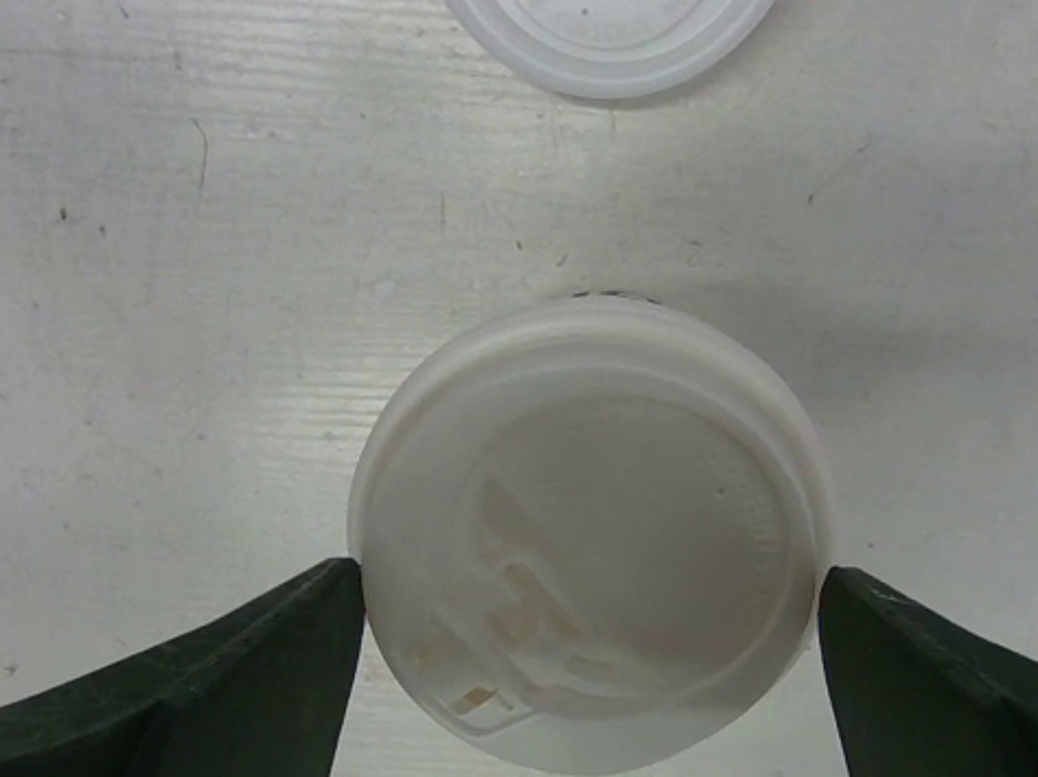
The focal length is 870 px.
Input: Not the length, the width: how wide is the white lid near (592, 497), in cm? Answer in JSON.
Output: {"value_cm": 8.2}
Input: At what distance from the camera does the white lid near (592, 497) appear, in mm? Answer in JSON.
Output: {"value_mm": 142}
